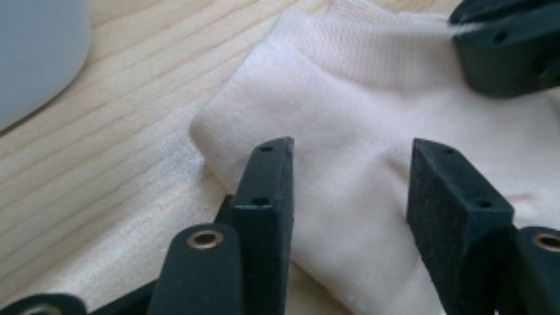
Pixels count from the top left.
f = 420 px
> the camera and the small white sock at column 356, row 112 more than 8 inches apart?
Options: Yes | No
No
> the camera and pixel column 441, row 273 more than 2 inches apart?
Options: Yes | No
Yes
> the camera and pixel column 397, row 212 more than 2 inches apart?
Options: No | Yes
Yes
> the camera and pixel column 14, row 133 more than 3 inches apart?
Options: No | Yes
Yes
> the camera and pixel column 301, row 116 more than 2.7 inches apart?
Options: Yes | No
Yes
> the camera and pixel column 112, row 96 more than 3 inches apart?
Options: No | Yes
Yes
